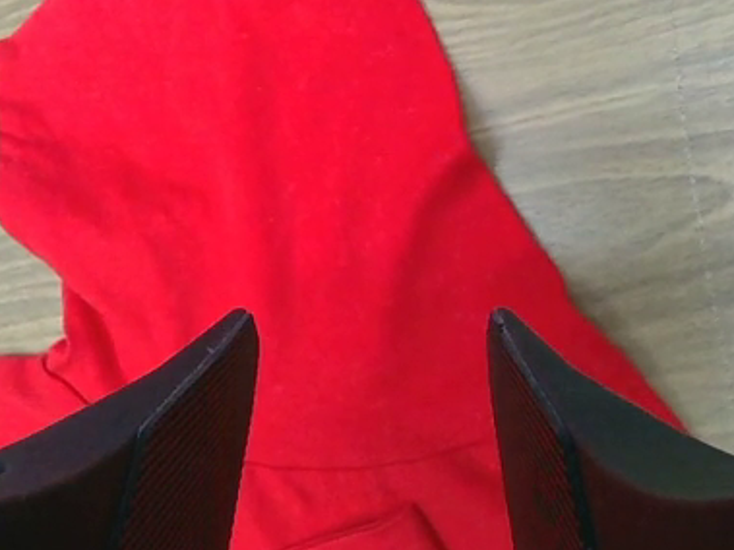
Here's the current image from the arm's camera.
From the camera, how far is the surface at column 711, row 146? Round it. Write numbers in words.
seven inches

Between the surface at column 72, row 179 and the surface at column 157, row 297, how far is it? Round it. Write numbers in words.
two inches

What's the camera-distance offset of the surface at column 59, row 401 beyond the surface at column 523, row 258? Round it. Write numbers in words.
three inches

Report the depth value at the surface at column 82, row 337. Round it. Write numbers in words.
eleven inches

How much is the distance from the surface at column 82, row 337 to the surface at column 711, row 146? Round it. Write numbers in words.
nine inches

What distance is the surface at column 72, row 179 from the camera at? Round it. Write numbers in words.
eleven inches

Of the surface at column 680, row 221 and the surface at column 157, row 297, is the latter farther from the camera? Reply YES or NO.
YES

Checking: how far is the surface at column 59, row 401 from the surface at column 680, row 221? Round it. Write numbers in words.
nine inches

